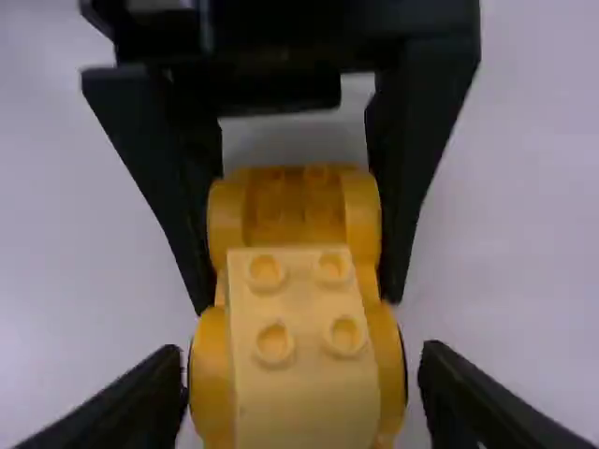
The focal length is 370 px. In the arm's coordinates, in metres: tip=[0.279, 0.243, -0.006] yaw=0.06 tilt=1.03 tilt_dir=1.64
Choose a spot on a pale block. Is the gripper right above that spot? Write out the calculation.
Pale block: at (304, 327)
Going straight down, the gripper lands at: (303, 363)
Offset right in the picture ≈ 0.000 m
Offset up in the picture ≈ 0.004 m
Picture right, in the arm's axes = (cos(yaw), sin(yaw)) = (cos(0.06), sin(0.06)) = (0.998, 0.060)
Picture up, in the arm's axes = (-sin(yaw), cos(yaw)) = (-0.060, 0.998)
Move = offset right × picture right + offset up × picture up = 0.000 × (0.998, 0.060) + 0.004 × (-0.060, 0.998) = (0.000, 0.004) m
Goal = tip + move = (0.279, 0.243) + (0.000, 0.004) = (0.279, 0.247) m
Distance to move = √(0.000² + 0.004²) = 0.004 m
Lined up (within 0.02 m)? 0.004 < 0.02, so yes
